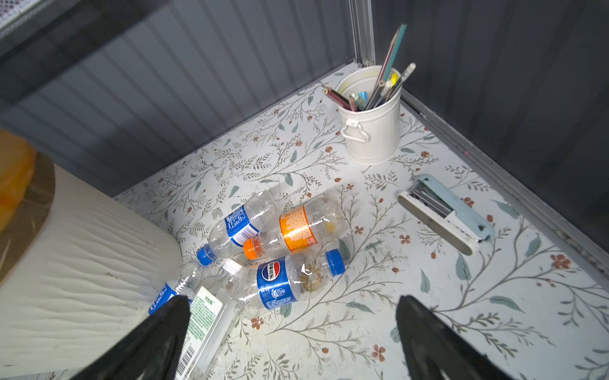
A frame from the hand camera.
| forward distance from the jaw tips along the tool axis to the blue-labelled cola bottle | 13 centimetres. |
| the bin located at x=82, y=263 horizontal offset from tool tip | 26 centimetres left. |
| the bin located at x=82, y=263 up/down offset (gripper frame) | 11 centimetres down. |
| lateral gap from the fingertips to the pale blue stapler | 20 centimetres right. |
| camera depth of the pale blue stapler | 27 centimetres. |
